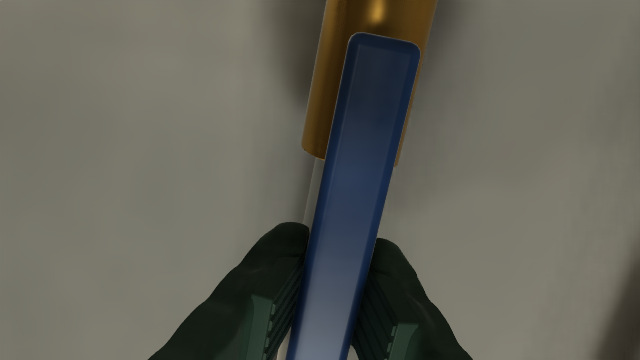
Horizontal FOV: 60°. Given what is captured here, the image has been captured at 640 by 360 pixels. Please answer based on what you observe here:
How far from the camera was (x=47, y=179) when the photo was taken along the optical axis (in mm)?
237

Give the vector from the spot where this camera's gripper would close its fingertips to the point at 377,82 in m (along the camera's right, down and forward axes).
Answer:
(0.011, -0.054, -0.040)

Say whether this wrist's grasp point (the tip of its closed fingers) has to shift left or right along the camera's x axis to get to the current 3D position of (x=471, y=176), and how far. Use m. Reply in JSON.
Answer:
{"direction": "right", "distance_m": 0.061}

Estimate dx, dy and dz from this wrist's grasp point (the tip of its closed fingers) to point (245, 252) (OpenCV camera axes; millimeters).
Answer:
(-36, 2, 71)

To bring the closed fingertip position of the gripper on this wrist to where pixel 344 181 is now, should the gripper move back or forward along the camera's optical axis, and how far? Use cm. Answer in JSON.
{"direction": "back", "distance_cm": 3.1}

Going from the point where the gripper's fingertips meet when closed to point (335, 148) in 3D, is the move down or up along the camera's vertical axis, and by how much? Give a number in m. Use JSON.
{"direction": "up", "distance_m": 0.038}

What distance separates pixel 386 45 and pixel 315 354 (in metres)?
0.089

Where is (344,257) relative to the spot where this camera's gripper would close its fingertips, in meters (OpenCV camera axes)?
(0.004, -0.010, -0.025)

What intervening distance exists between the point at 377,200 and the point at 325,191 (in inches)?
0.54

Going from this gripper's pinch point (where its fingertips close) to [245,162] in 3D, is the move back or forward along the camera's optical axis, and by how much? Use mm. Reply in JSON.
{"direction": "forward", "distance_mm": 58}

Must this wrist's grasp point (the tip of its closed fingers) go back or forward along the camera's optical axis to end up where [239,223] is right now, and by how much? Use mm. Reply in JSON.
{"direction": "forward", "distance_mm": 67}

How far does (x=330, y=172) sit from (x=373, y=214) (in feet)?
0.053

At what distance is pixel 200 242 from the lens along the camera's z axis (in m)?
0.244

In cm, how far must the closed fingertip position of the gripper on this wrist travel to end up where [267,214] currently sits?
7.1

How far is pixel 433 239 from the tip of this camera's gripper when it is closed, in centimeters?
8.1

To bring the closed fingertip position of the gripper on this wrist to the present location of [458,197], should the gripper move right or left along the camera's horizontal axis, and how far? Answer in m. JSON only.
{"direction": "right", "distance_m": 0.056}

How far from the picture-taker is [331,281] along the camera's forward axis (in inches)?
5.98

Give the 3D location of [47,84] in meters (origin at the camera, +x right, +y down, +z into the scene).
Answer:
(-0.111, -0.039, 0.224)

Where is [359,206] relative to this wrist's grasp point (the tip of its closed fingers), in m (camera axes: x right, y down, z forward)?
(0.008, -0.024, -0.029)

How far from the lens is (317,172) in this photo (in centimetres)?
18.5
